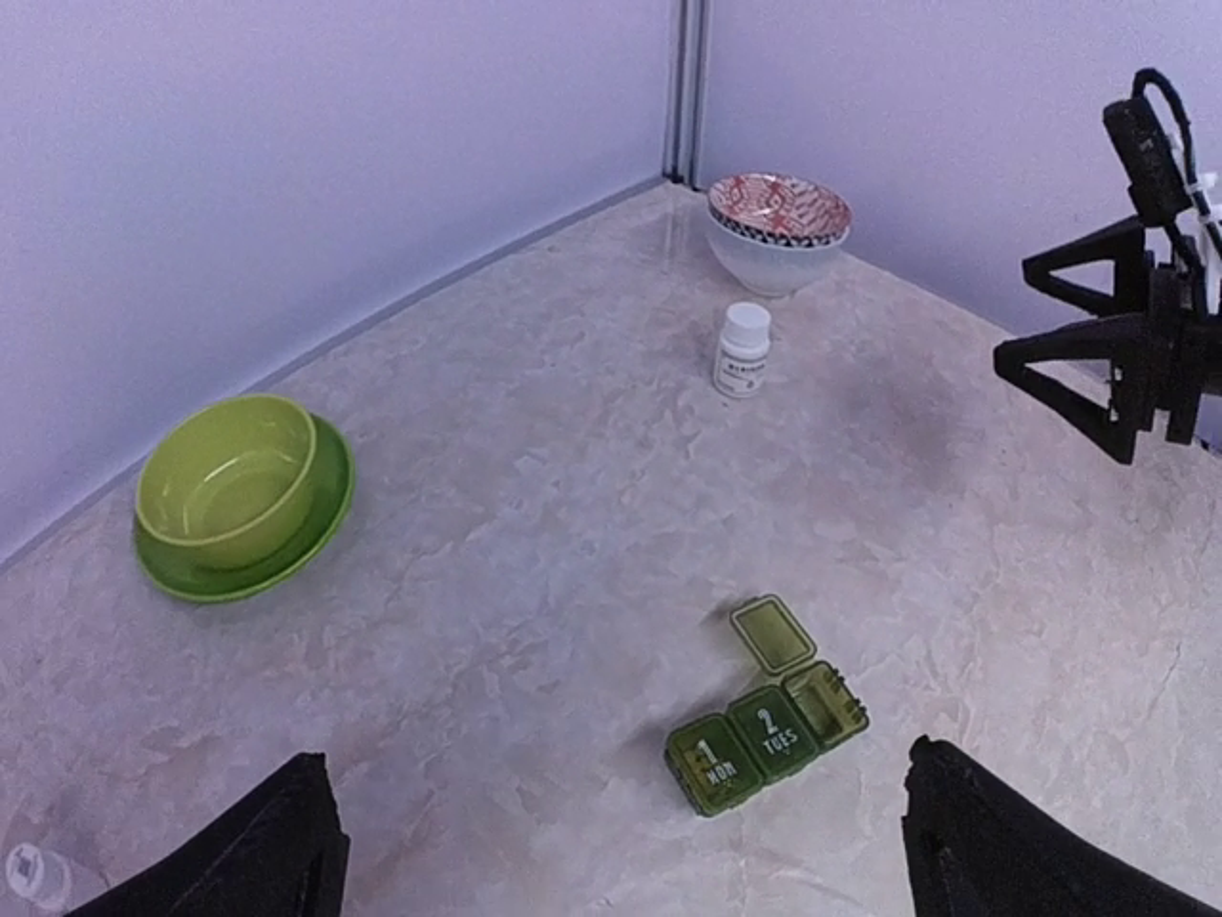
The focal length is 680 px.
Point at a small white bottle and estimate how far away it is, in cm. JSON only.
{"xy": [745, 342], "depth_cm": 41.8}
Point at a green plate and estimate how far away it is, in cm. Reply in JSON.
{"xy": [197, 583], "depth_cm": 32.0}
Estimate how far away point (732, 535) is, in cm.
37.0
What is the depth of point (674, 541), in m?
0.37
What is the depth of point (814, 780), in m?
0.27
